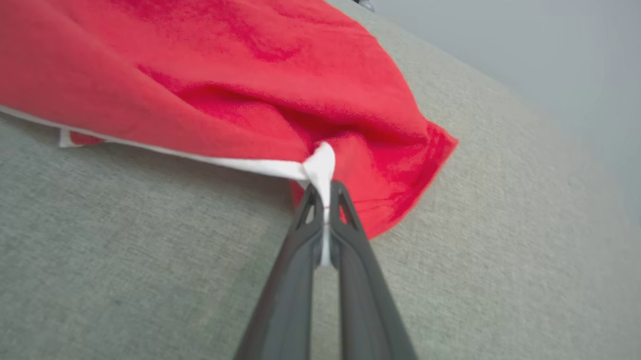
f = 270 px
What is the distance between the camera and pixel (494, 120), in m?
0.253 meters
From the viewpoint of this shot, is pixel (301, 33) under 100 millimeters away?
no
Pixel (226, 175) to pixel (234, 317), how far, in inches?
2.7 inches
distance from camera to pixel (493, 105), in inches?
10.6 inches
